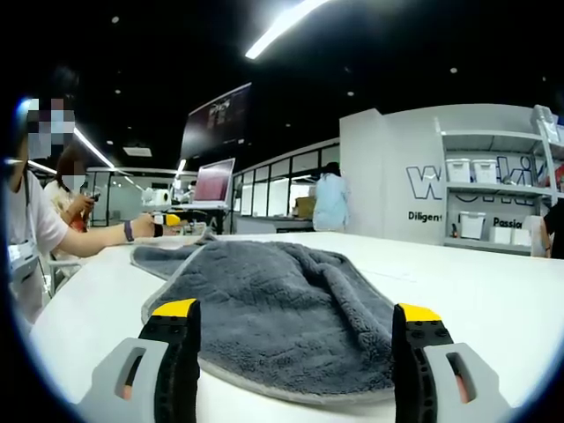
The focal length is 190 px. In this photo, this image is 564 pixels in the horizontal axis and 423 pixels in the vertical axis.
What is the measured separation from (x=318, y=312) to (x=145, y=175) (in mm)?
6748

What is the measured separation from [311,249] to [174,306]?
0.250 meters

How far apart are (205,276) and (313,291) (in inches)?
5.23

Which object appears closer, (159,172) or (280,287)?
(280,287)

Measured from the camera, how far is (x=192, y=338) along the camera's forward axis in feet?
0.234

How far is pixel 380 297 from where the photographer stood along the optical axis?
21.2 cm

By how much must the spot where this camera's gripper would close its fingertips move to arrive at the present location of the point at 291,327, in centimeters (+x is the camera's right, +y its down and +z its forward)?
(-1.3, 4.4, 2.8)

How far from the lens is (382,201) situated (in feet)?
7.955

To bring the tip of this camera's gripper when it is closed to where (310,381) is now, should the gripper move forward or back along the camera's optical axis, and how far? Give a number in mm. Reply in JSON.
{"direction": "back", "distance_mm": 39}

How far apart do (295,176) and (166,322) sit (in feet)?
15.538

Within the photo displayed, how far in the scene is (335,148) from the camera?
3739 millimetres

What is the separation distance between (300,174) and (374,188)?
92.67 inches

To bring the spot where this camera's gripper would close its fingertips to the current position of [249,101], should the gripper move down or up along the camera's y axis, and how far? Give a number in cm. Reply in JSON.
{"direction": "up", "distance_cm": 63.9}

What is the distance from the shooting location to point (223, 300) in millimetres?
188

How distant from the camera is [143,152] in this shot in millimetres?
3917

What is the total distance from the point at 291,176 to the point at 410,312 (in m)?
4.841

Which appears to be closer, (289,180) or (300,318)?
(300,318)

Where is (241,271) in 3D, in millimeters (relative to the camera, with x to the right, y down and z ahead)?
(-62, 62, 216)

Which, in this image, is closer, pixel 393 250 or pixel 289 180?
pixel 393 250

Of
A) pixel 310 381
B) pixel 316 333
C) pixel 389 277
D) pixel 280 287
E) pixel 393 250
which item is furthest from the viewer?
pixel 393 250

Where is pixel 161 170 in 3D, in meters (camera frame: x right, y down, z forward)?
(-4.303, -1.659, 4.883)

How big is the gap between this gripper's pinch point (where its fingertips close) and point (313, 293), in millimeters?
87

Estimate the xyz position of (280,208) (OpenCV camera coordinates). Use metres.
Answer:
(-0.330, -0.339, 5.025)

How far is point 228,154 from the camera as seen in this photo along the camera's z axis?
880 millimetres

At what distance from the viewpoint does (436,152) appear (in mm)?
1855

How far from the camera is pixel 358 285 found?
0.246 m

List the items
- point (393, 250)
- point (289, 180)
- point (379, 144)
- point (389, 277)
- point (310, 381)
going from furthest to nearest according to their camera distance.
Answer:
1. point (289, 180)
2. point (379, 144)
3. point (393, 250)
4. point (389, 277)
5. point (310, 381)
